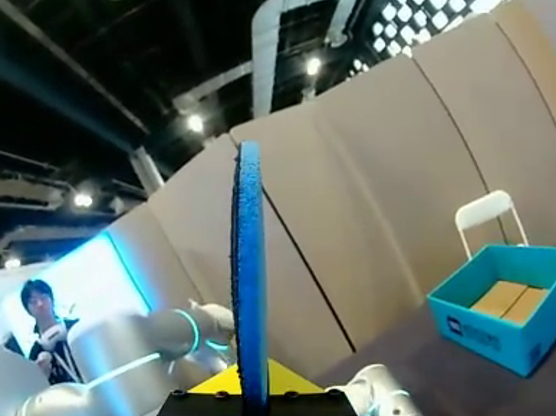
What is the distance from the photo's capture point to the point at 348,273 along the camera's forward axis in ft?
5.916

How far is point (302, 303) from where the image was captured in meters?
1.719

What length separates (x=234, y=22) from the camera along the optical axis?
4.282 m

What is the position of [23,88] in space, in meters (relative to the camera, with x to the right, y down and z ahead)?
(-3.230, -1.747, 2.684)

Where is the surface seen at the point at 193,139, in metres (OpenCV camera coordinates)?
(-1.822, -1.531, 6.347)

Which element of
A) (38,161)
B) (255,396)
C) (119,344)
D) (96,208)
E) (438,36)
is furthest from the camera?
(96,208)

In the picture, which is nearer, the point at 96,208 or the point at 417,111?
the point at 417,111

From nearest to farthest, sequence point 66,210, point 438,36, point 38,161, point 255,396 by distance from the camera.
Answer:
point 255,396
point 438,36
point 38,161
point 66,210

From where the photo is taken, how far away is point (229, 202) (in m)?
1.793

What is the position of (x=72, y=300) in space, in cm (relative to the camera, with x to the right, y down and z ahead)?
(-138.8, 58.4, 163.0)

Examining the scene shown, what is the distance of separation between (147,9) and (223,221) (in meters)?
3.367

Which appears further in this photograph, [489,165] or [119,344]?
[489,165]

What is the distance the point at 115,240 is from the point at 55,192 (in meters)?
4.293

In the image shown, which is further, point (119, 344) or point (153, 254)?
point (153, 254)

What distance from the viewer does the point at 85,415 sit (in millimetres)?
271

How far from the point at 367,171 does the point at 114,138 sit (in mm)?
4563

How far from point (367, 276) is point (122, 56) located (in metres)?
4.307

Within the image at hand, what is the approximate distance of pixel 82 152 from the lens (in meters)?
4.818

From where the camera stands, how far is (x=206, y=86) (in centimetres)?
564.6

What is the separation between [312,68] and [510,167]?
503.2cm

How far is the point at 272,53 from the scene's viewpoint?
5.464 m

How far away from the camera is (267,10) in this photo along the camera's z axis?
13.767ft

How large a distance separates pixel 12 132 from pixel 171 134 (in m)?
3.314
